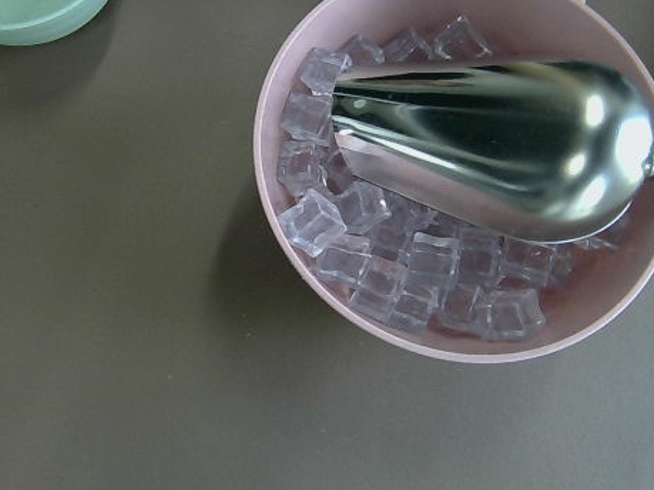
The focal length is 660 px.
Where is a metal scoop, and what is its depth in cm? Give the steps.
Pixel: (533, 151)
Edges: (535, 61), (535, 240)
Apparent span = 240 - 61 = 179 px
Actual span ≈ 8.2 cm
Distance = focal length · actual span / apparent span = 660 · 8.2 / 179 = 30.2 cm
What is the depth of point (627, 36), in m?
0.432
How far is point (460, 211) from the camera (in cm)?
31.4
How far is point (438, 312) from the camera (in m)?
0.331
